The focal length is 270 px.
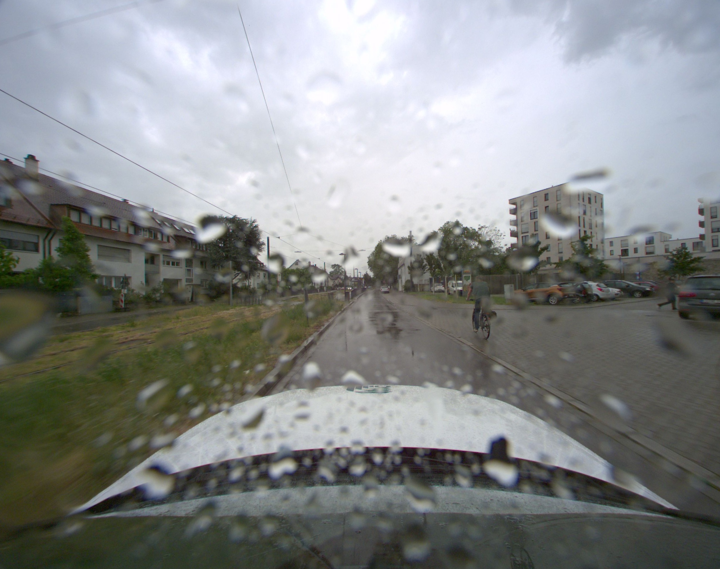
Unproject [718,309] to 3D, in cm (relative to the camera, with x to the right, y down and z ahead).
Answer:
(1184, 87, 902)

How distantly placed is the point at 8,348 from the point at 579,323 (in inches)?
689

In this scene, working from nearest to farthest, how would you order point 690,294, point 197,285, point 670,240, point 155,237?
1. point 690,294
2. point 155,237
3. point 197,285
4. point 670,240

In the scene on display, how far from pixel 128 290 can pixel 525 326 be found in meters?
28.7

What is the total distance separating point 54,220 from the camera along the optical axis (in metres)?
21.3

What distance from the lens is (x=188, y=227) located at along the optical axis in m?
43.9

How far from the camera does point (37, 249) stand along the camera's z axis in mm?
20153

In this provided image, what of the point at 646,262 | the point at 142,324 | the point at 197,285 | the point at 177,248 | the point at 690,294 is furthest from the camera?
the point at 646,262

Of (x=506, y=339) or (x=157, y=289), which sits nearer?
(x=506, y=339)

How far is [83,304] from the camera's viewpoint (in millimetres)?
18610

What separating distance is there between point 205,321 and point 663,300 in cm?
2259

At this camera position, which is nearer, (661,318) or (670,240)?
(661,318)

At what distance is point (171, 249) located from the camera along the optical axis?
108 ft

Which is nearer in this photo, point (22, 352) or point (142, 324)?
point (22, 352)

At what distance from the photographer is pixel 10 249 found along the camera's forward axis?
61.0 ft

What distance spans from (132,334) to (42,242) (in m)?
19.3

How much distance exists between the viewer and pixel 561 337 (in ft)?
22.5

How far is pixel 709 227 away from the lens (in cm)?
5420

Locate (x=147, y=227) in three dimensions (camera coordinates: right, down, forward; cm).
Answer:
(-2462, -613, 3046)

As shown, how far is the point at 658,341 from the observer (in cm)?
616

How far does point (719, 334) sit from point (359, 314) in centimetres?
1205

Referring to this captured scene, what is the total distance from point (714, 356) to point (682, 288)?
280 inches

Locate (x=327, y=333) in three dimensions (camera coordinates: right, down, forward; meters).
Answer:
(-1.19, 1.60, 8.58)
